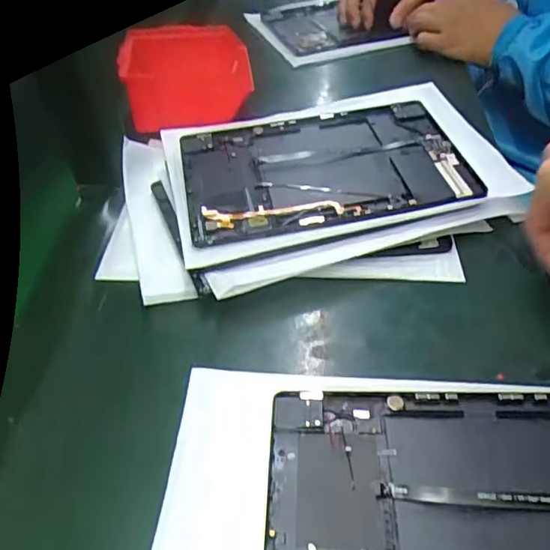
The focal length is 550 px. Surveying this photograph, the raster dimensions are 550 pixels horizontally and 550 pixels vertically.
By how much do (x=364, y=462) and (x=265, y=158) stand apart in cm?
27.8

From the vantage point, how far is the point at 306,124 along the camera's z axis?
523 millimetres

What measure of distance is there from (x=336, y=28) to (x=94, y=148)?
43.1cm

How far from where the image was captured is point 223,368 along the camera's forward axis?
36.4 centimetres

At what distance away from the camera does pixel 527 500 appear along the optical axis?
0.289 m

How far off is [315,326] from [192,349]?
87 millimetres

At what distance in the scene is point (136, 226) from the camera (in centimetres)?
46.6

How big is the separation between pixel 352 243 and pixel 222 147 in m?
0.165

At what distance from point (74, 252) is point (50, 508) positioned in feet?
0.723

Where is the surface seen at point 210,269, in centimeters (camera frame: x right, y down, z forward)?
(-4.8, -0.4, 40.7)

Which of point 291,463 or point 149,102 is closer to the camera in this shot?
point 291,463

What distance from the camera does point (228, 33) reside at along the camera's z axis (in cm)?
58.5

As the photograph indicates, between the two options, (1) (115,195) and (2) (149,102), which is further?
(2) (149,102)

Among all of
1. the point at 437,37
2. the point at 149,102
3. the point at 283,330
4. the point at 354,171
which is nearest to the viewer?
the point at 283,330

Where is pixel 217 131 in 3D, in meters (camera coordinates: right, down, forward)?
(-0.054, -0.134, 0.520)

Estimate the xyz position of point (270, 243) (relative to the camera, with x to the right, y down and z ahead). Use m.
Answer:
(-0.003, -0.024, 0.417)

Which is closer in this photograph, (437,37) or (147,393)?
(147,393)

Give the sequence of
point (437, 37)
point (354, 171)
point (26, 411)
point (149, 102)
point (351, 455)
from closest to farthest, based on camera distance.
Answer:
point (351, 455), point (26, 411), point (354, 171), point (149, 102), point (437, 37)

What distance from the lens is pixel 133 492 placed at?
31.4cm

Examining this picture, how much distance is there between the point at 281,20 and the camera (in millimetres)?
770

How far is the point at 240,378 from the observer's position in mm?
357

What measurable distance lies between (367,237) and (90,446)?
0.798 ft

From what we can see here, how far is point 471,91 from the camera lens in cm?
74.2
